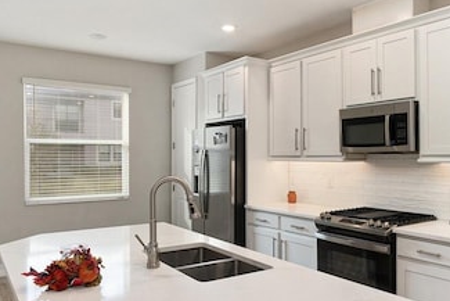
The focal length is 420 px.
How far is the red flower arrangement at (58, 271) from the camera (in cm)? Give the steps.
Edge pixels: (22, 274), (102, 262)
Actual span ~ 31.2 cm
Span in pixels = sqrt((102 - 22)**2 + (274 - 262)**2) = 81 px
Distance from the camera = focal length * actual span / span in pixels = 420 * 31.2 / 81 = 161.8 cm
